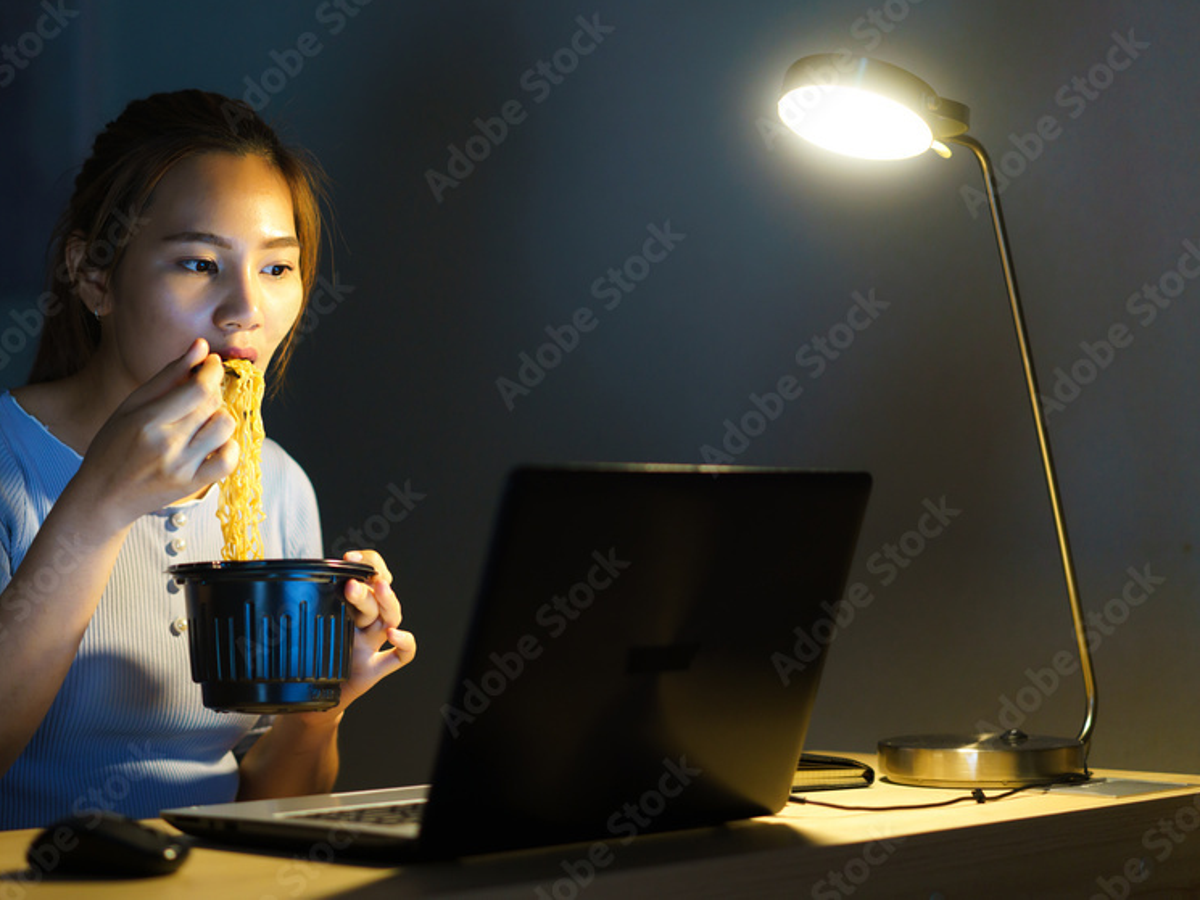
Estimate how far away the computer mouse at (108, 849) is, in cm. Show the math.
Edge pixels: (29, 846), (190, 846)
Actual size: about 9.1 cm
Size in pixels = 190 - 29 = 161 px
Focal length: about 1370 px
Depth = focal length * actual size / size in pixels = 1370 * 9.1 / 161 = 77.4 cm
